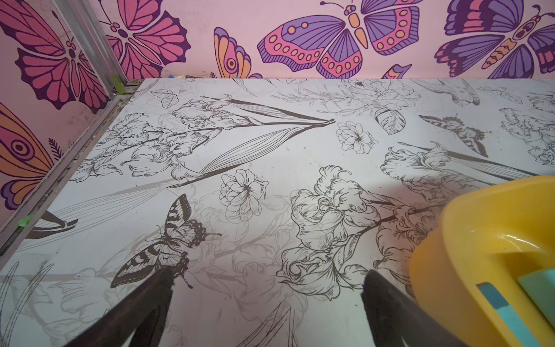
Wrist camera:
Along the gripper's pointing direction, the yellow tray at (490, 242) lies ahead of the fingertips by 7.1cm.
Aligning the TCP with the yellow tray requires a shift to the right.
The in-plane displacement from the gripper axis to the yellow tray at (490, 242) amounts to 20.5cm to the right and 5.1cm down.
